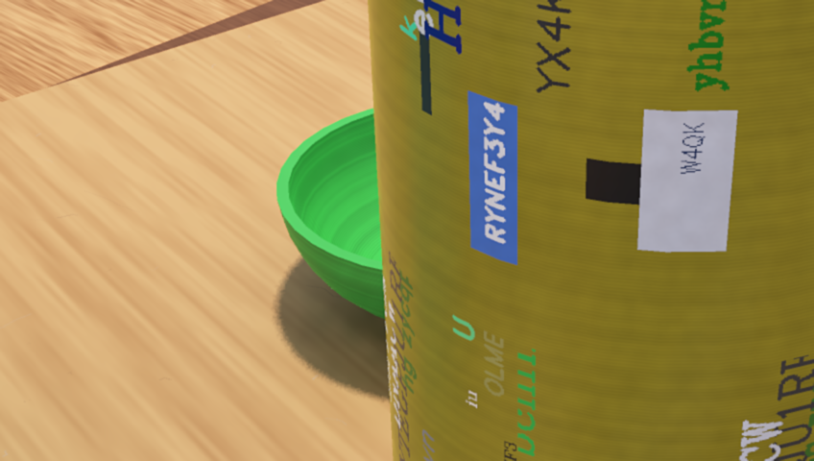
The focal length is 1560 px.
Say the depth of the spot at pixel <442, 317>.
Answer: 22.7 centimeters
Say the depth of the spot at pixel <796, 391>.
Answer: 21.5 centimeters
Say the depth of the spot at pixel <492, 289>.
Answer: 21.5 centimeters
